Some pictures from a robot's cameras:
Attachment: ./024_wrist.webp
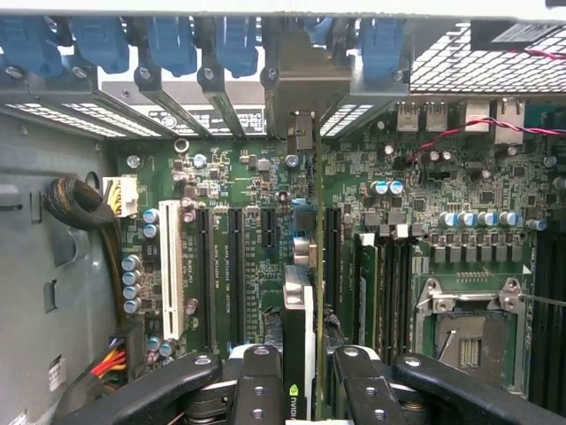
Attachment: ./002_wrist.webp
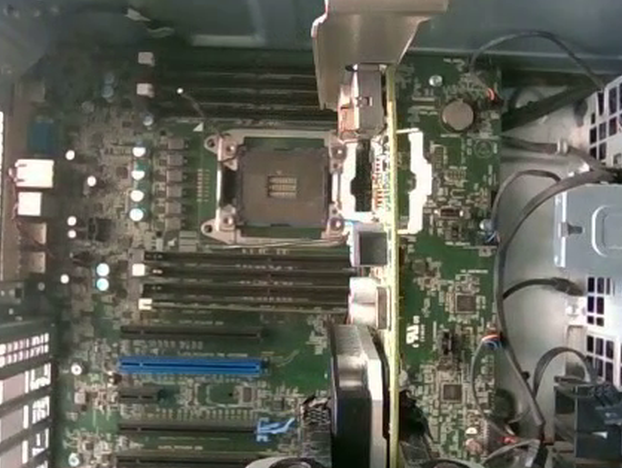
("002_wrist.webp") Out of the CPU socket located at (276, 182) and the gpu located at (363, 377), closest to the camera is the gpu.
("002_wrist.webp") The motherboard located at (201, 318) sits 0.381 m from the camera.
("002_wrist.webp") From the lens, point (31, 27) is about 0.328 m away.
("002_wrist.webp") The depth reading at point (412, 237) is 0.383 m.
